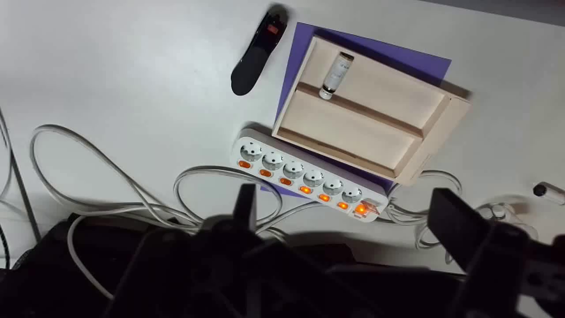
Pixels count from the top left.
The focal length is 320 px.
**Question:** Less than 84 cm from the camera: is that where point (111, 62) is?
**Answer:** Yes.

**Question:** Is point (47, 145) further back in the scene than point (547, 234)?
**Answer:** No.

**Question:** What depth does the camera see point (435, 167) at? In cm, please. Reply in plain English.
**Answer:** The depth is 63.3 cm.

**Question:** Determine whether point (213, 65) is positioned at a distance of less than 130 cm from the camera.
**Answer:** Yes.

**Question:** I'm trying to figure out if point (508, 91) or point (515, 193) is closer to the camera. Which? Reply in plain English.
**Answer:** Looks like point (508, 91).

